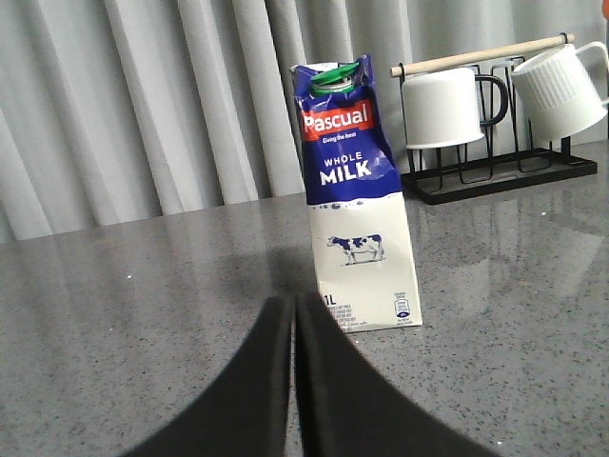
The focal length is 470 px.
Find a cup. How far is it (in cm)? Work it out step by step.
Pixel: (441, 100)
Endpoints: (453, 69), (459, 144)
Size in the image = sqrt((459 - 453)^2 + (144 - 69)^2) = 75 px
Actual size ≈ 8.9 cm
Distance = focal length * actual size / size in the image = 470 * 8.9 / 75 = 55.8 cm
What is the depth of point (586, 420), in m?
0.24
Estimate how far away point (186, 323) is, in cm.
41.5
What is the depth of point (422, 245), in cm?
49.1
